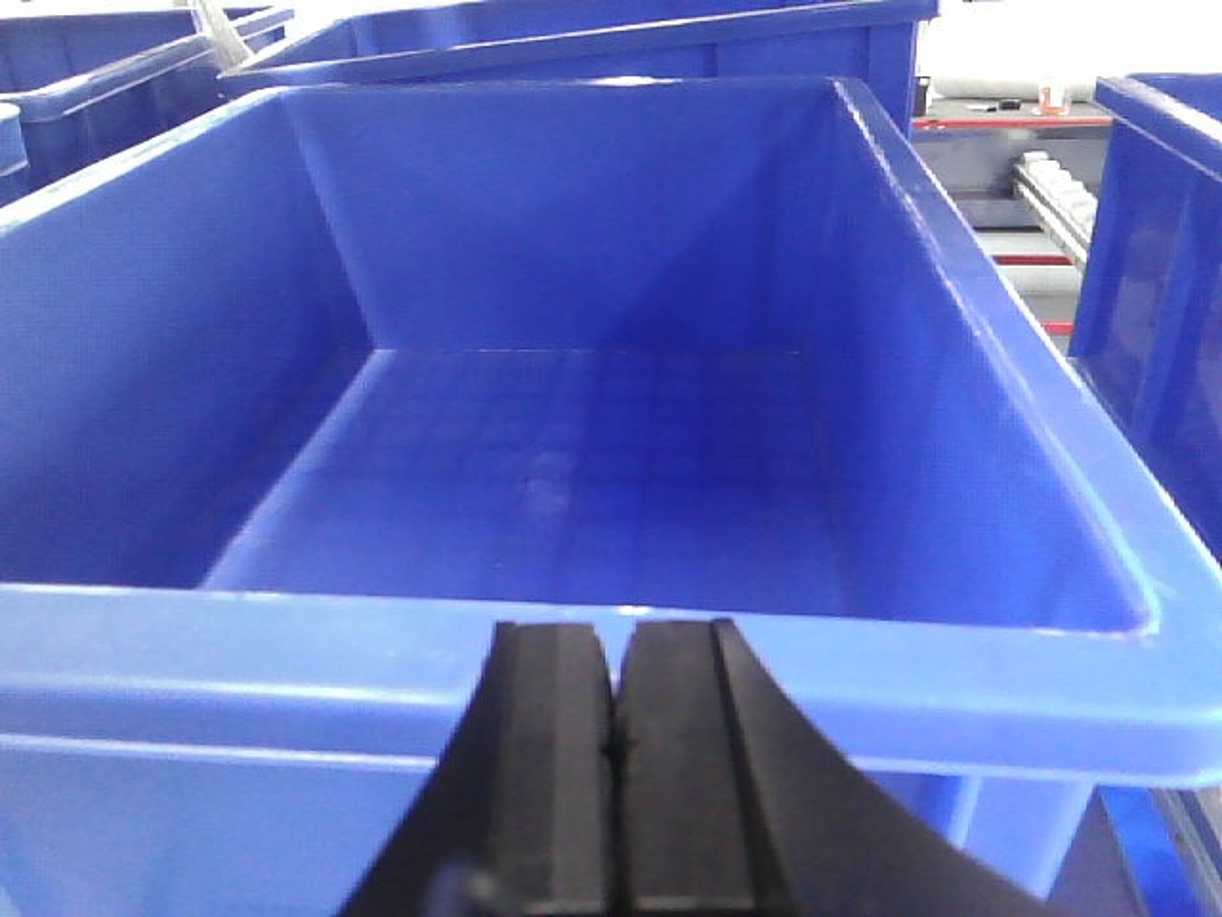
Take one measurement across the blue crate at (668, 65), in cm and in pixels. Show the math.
True size ≈ 46.3 cm
Edges: (243, 65), (913, 65)
Size in the image = 913 - 243 = 670 px
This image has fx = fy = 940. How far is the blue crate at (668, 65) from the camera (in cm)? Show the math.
Distance = focal length * true size / size in the image = 940 * 46.3 / 670 = 65.0 cm
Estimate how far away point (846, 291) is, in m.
0.443
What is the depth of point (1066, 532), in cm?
19.1
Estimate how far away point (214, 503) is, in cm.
47.2
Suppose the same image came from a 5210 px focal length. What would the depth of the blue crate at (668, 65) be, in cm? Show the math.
Distance = focal length * true size / size in the image = 5210 * 46.3 / 670 = 360.0 cm
